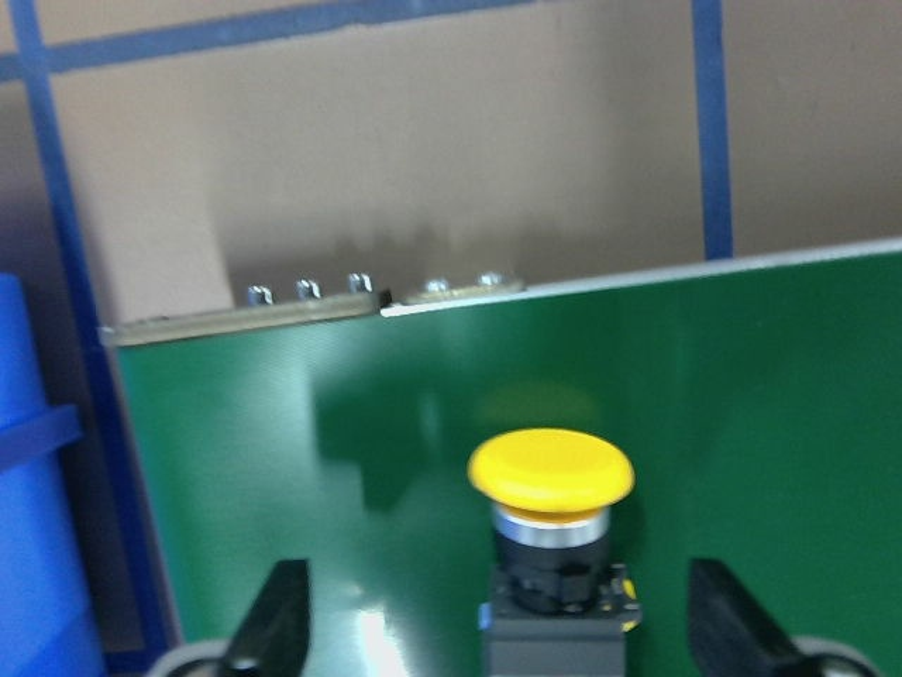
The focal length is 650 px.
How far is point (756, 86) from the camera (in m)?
0.226
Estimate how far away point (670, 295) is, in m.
0.173
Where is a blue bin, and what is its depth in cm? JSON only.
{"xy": [48, 633], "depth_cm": 24.4}
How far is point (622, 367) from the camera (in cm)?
17.7
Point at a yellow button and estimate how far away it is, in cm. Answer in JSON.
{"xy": [555, 473], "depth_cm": 16.7}
